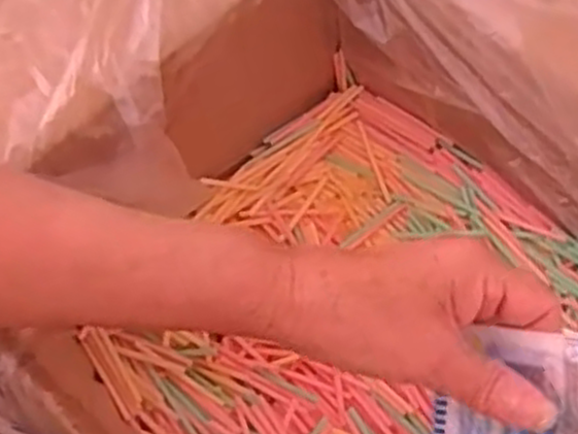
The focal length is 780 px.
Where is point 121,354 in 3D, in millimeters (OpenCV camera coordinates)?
(-99, 81, 474)

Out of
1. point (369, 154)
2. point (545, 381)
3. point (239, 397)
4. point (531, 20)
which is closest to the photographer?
point (545, 381)

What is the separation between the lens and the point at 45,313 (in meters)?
0.309

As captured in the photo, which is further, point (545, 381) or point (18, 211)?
point (545, 381)

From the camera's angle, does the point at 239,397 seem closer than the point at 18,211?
No

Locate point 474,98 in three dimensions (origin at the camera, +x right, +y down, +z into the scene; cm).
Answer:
(9.9, -6.4, 41.4)

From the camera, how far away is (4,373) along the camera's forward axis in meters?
0.357

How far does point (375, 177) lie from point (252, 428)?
18.4 centimetres

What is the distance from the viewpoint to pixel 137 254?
30.3cm

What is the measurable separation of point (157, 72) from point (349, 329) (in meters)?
0.167

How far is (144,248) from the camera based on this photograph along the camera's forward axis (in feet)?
0.999

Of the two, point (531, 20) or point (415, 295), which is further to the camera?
point (531, 20)

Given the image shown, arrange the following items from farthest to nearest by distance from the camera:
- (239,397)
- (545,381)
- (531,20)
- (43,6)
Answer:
(239,397) → (43,6) → (531,20) → (545,381)

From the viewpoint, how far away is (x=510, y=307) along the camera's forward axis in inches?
12.75

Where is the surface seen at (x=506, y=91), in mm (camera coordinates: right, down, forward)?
(112, -65, 398)

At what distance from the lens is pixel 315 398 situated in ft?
1.526

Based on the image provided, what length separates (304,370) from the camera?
1.573ft

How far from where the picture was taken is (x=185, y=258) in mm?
306

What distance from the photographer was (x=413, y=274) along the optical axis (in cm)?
31.3

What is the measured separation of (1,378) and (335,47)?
28.2 centimetres

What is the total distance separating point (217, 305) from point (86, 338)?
193mm

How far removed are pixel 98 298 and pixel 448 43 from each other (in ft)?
0.719

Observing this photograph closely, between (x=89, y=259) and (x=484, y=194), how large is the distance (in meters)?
0.283
